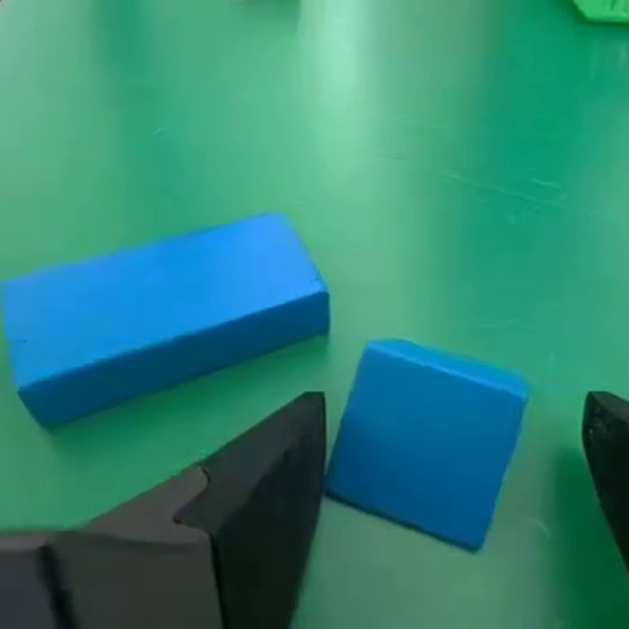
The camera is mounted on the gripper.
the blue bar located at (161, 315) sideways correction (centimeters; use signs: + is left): 5.5
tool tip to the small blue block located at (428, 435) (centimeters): 1.0
